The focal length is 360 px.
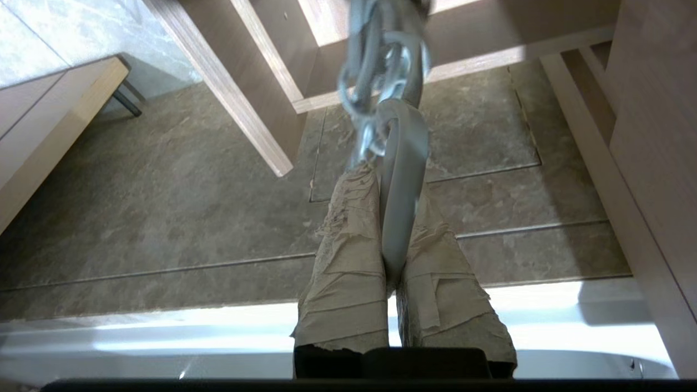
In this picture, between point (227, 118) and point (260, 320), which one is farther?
point (227, 118)

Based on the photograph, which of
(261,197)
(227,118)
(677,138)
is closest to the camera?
(677,138)

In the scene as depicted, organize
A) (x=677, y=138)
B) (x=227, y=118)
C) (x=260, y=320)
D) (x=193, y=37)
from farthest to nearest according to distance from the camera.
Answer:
(x=227, y=118), (x=260, y=320), (x=193, y=37), (x=677, y=138)

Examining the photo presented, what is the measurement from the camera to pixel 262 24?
383mm

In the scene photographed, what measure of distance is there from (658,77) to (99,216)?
2.716ft

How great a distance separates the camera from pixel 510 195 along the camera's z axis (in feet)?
1.328

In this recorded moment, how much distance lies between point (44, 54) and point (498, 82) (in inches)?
40.77

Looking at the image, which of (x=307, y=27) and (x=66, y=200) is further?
(x=66, y=200)

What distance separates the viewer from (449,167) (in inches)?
18.21

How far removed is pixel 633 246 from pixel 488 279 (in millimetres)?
124

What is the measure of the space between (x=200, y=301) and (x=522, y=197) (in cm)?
42.0

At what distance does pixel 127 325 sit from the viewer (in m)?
0.519

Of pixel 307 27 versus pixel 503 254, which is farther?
pixel 307 27

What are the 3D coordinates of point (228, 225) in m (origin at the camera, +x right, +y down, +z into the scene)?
(-0.179, 0.045, 0.542)

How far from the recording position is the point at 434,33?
443 millimetres

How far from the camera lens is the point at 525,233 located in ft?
1.220

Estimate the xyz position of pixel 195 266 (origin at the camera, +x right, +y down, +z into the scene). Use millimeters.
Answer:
(-218, 102, 513)

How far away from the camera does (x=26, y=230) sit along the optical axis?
2.478 feet

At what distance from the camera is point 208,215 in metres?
0.572

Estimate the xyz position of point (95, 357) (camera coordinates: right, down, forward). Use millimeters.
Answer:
(-416, 267, 587)

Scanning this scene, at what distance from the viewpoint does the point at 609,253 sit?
1.086ft

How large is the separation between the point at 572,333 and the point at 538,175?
0.174m

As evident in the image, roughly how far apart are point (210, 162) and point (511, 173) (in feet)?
1.685
